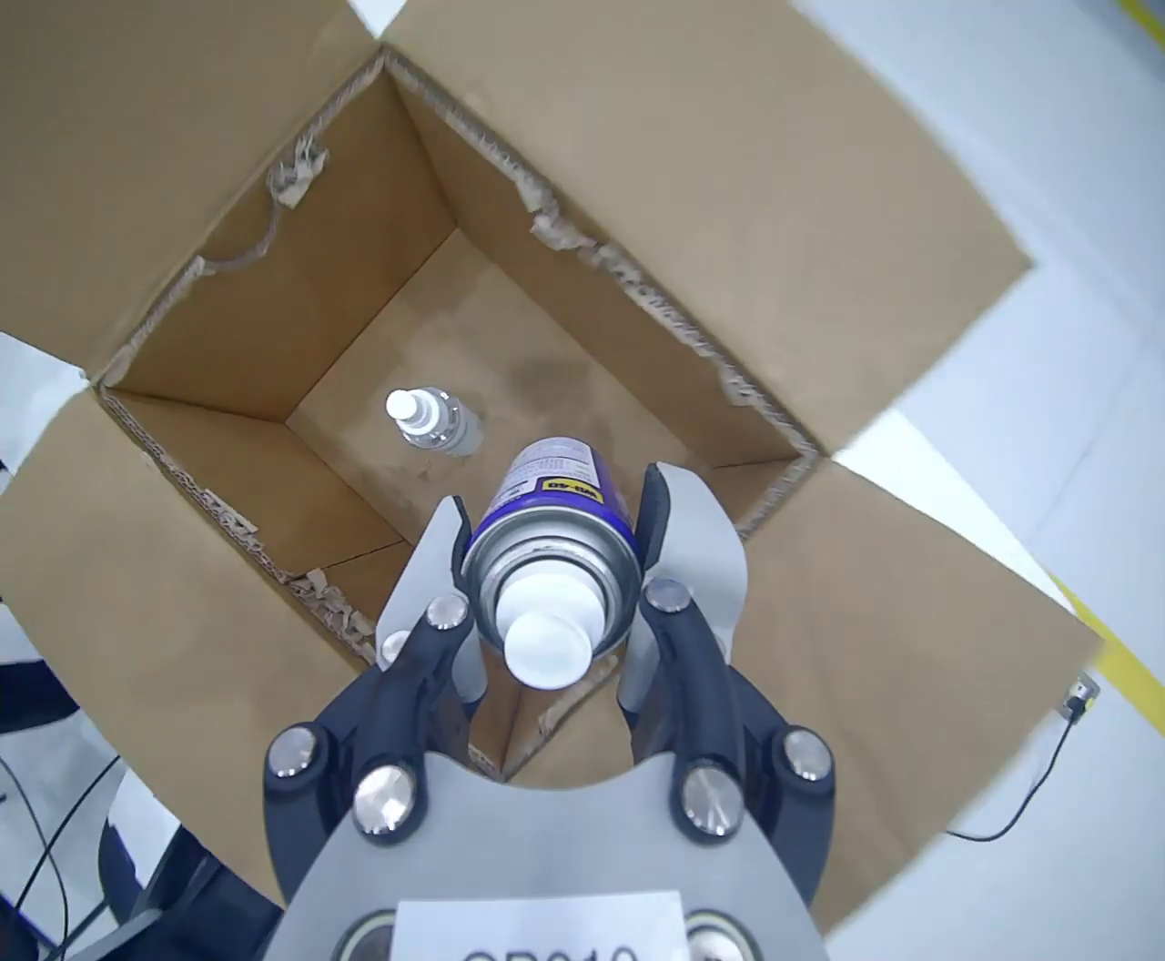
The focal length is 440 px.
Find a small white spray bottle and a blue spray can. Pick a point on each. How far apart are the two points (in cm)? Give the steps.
Small white spray bottle: at (432, 421), depth ≈ 26.0 cm
Blue spray can: at (551, 537), depth ≈ 9.6 cm
Difference in the image plane ≈ 9.0 cm
Depth difference = 26.0 - 9.6 = 16.4 cm
Distance = √(difference in the image plane² + depth difference²) = √(9.0² + 16.4²) = 18.7 cm
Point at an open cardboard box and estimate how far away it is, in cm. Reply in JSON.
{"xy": [818, 228], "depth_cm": 19.1}
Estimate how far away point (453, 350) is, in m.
0.363
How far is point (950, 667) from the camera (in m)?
0.151
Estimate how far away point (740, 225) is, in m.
0.196
